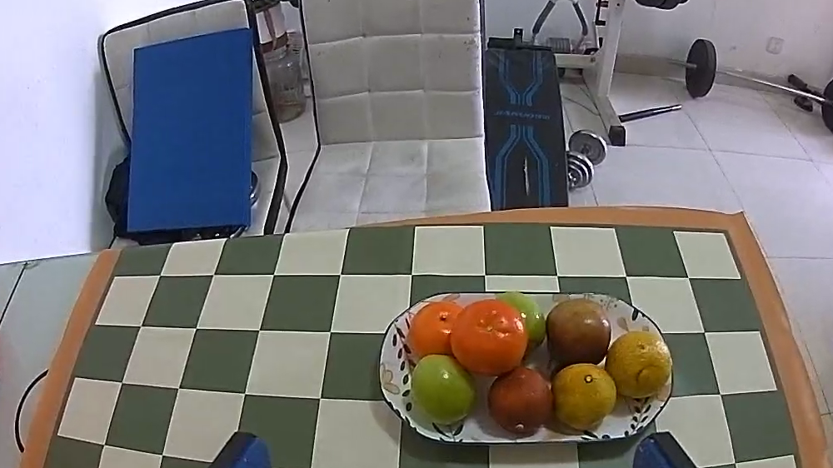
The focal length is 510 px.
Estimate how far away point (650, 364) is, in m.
0.414
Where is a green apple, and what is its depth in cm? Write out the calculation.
Pixel: (443, 389)
Opposite edges: (417, 363), (467, 414)
Size in pixels = sqrt((467 - 417)^2 + (414 - 363)^2) = 71 px
Real size: about 6.0 cm
Distance = focal length * real size / size in pixels = 510 * 6.0 / 71 = 43.1 cm
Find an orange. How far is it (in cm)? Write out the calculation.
Pixel: (489, 340)
Opposite edges: (451, 337), (527, 337)
Size in pixels = 527 - 451 = 76 px
Real size: about 6.2 cm
Distance = focal length * real size / size in pixels = 510 * 6.2 / 76 = 41.6 cm
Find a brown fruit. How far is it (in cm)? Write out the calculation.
Pixel: (517, 396)
Opposite edges: (495, 420), (547, 381)
Size in pixels = sqrt((547 - 495)^2 + (420 - 381)^2) = 65 px
Real size: about 5.4 cm
Distance = focal length * real size / size in pixels = 510 * 5.4 / 65 = 42.4 cm
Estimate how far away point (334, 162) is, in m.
1.150
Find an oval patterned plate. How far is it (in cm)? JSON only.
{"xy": [633, 415], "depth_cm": 43.8}
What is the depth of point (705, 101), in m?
2.120
